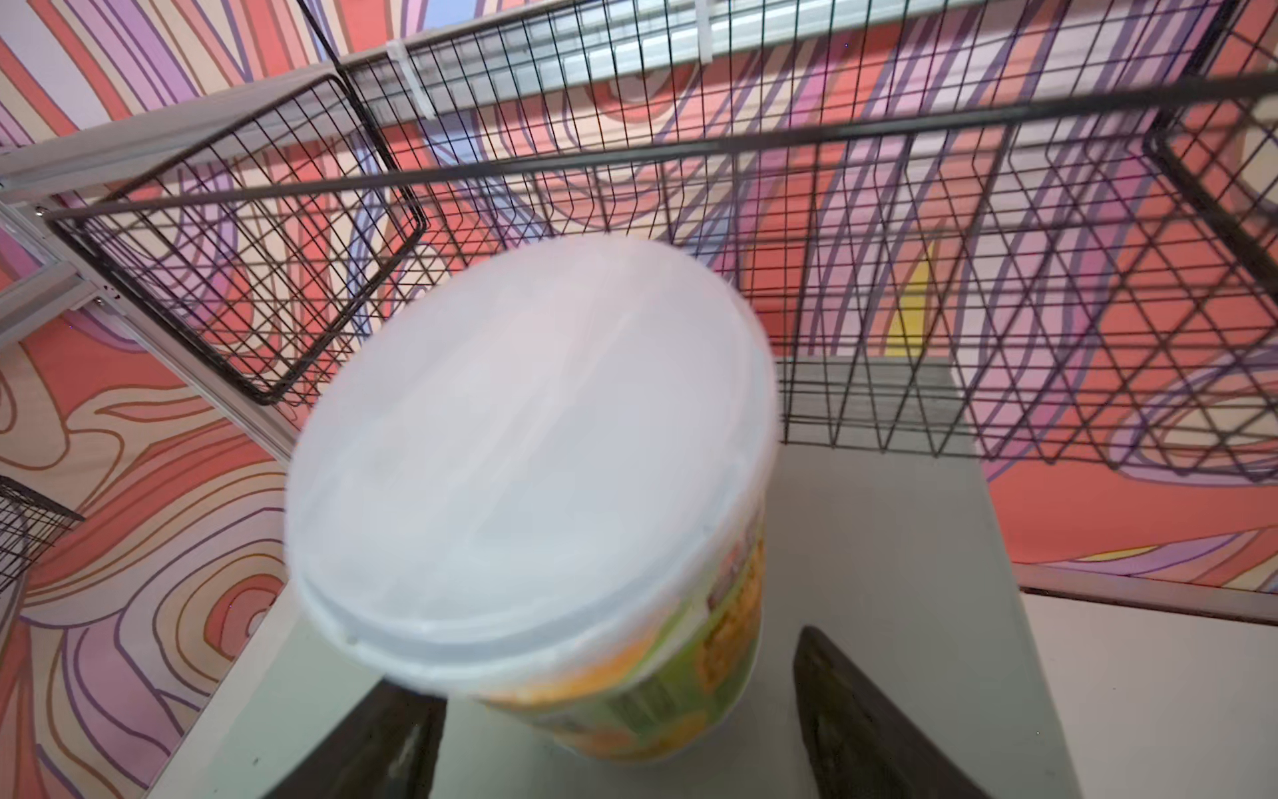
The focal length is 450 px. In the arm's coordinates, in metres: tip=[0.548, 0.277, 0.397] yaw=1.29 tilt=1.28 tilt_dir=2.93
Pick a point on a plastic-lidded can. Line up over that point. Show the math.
Plastic-lidded can: pixel (534, 453)
Going straight down, the gripper lands at: (607, 653)
Error right in the image ≈ 0.004 m
Error up in the image ≈ 0.003 m
Image right, in the arm's axes = (cos(yaw), sin(yaw)) = (cos(1.29), sin(1.29)) = (0.277, 0.961)
Image up, in the arm's axes = (-sin(yaw), cos(yaw)) = (-0.961, 0.277)
Move = error right × image right + error up × image up = 0.004 × (0.277, 0.961) + 0.003 × (-0.961, 0.277) = (-0.002, 0.005) m
Target = tip + move = (0.548, 0.277) + (-0.002, 0.005) = (0.546, 0.282) m
Length of the move = √((-0.002)² + 0.005²) = 0.005 m
Lined up before the move (within 0.02 m)? 0.005 < 0.02, so yes
